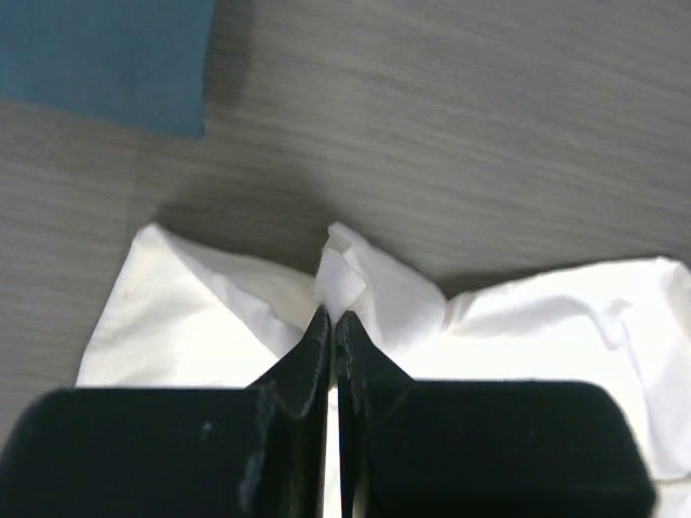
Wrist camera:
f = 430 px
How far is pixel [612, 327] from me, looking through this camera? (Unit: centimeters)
35.0
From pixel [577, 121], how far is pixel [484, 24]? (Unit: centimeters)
9.5
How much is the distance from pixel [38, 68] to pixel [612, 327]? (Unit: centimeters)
41.4
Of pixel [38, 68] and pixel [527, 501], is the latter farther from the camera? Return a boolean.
False
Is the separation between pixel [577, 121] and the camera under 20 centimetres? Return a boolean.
False
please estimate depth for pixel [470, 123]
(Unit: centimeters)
27.6
